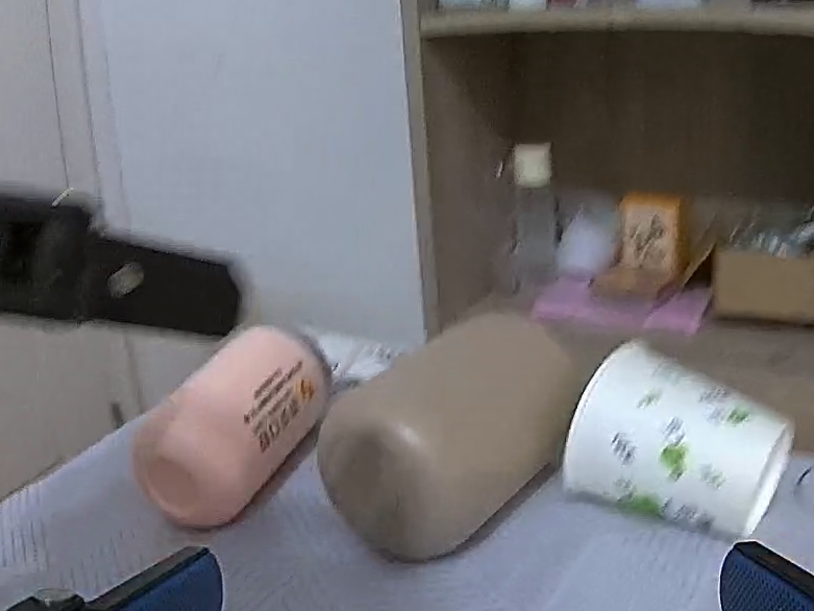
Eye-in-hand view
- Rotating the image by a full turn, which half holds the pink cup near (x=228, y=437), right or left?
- left
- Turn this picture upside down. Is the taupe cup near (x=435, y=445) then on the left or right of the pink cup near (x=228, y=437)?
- left
